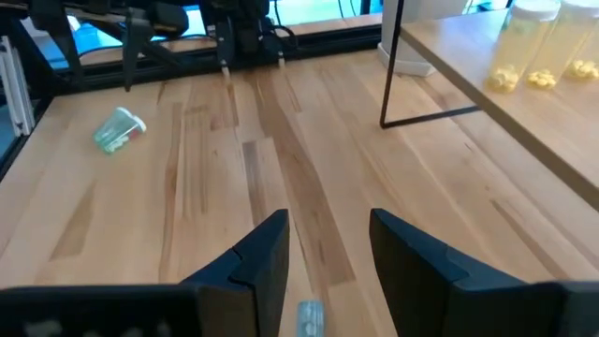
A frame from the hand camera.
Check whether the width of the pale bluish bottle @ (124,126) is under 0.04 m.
No
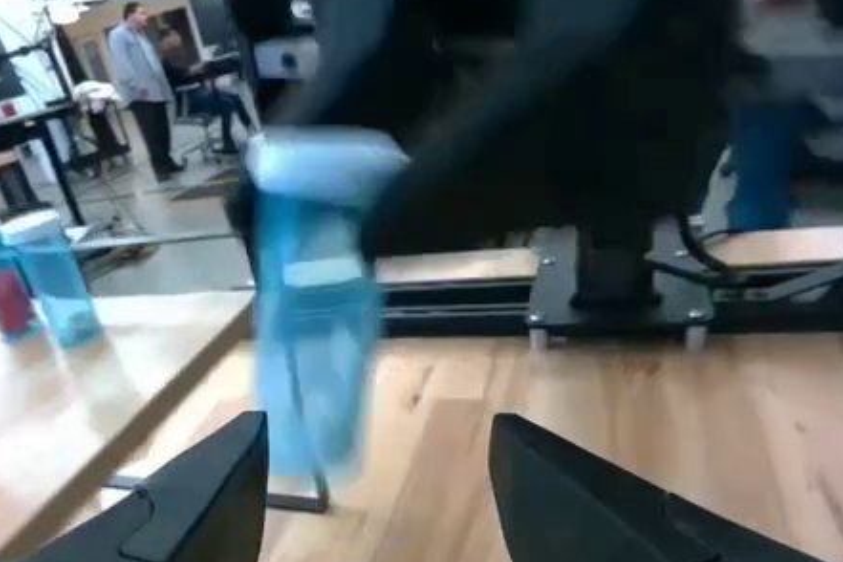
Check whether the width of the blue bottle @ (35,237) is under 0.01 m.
No
